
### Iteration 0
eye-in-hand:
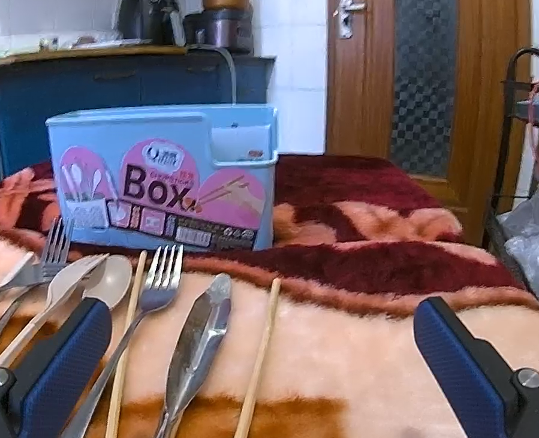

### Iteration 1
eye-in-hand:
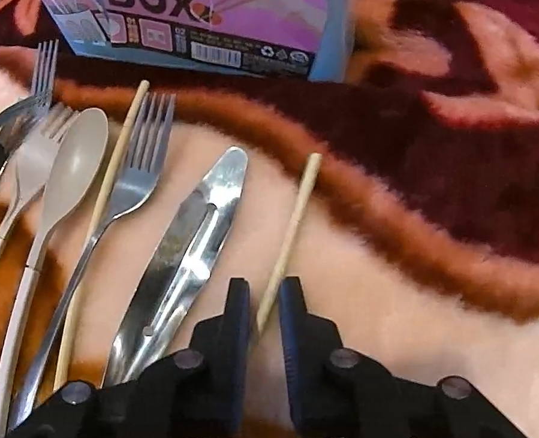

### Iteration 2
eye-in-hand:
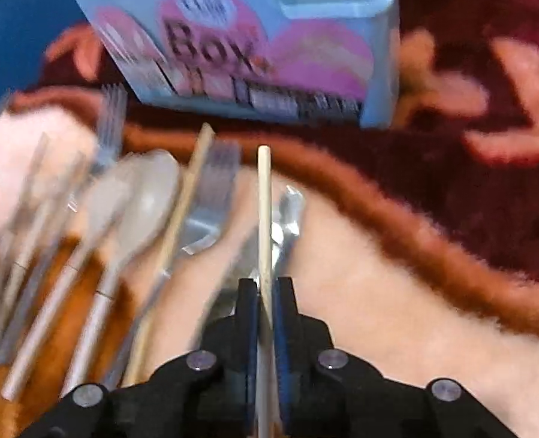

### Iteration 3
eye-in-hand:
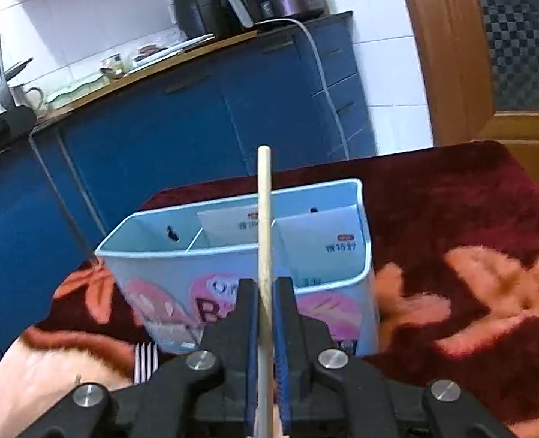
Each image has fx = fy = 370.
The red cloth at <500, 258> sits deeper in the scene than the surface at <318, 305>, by 42 millimetres.
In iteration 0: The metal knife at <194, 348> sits 177 millimetres from the camera.
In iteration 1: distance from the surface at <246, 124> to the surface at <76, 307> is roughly 107 millimetres
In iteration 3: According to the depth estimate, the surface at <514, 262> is 249 millimetres from the camera.
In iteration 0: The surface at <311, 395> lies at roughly 152 millimetres from the camera.
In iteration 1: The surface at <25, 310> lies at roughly 128 millimetres from the camera.
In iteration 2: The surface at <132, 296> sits 168 millimetres from the camera.
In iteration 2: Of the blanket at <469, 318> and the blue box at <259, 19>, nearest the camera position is the blanket.
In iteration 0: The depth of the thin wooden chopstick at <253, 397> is 151 millimetres.
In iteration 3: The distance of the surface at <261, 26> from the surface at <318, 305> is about 1297 millimetres.
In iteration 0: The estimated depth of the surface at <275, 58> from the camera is 1573 millimetres.
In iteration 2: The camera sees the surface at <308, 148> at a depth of 185 millimetres.
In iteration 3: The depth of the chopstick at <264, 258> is 126 millimetres.
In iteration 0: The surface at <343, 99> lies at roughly 1412 millimetres from the camera.
